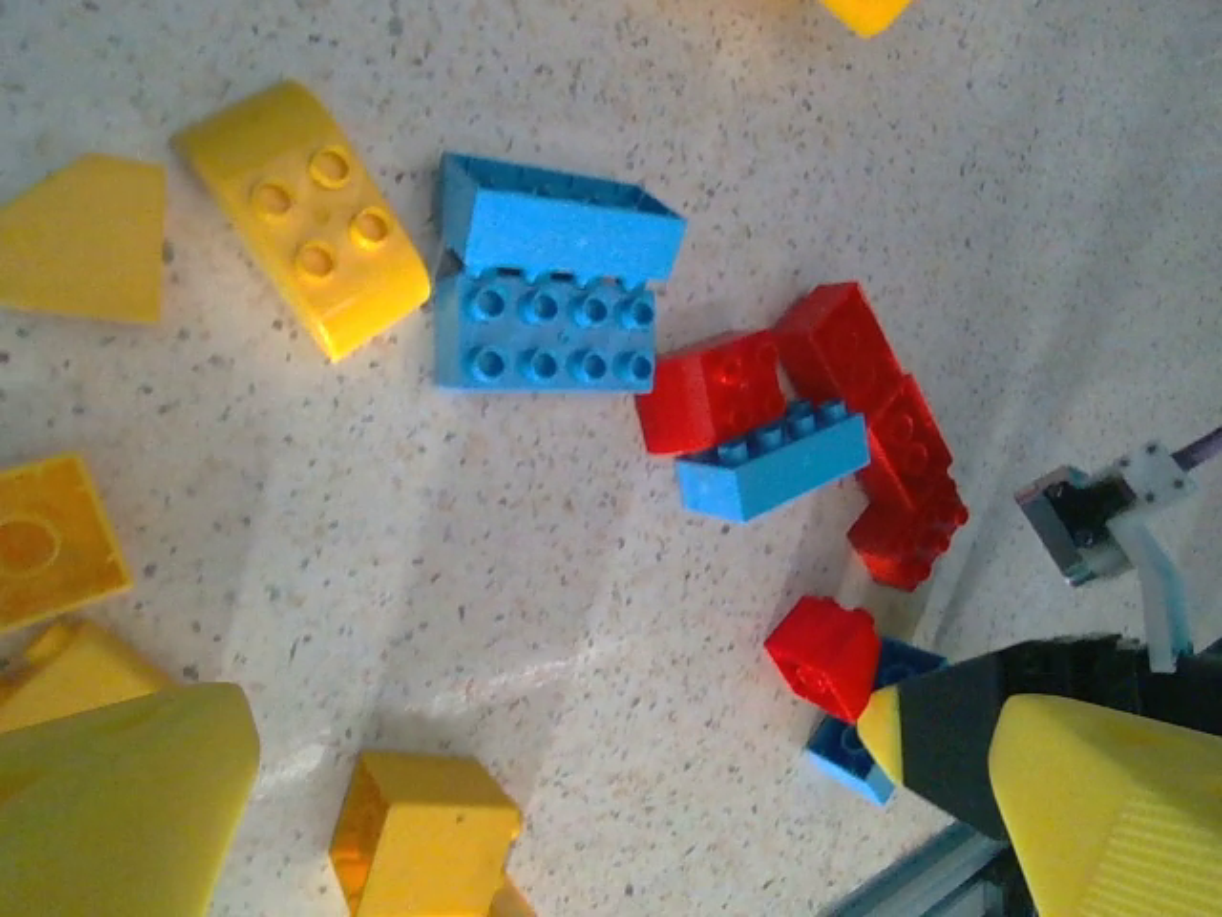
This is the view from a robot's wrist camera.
Before the grasp: does the large blue studded brick at 510,333 fit within a 0.65 in grip aperture? (Y/N)
Answer: N
What's the end-to-end length of the large blue studded brick at 510,333? In inches, please.
Answer: 2.6
So how long's the blue lego at 749,476? In inches, please.
Answer: 2.8
gripper aperture needed for the blue lego at 749,476? In inches, please.
Answer: 1.0
Grasp planning: width of the red lego at 825,648? In inches, please.
Answer: 1.5
For this photo, is the large blue studded brick at 510,333 or the red lego at 825,648 closer to the camera?
Answer: large blue studded brick
Give me the depth of the blue lego at 749,476. In inches, please.
Answer: 9.4
